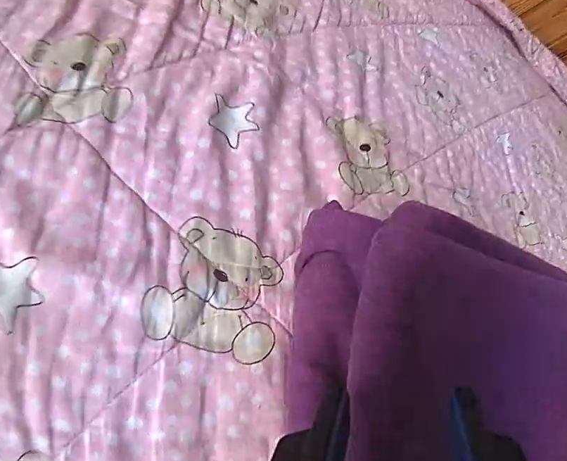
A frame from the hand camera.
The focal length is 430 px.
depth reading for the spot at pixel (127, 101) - 0.188 metres
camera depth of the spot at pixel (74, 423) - 0.130 metres
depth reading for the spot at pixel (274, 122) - 0.227 metres
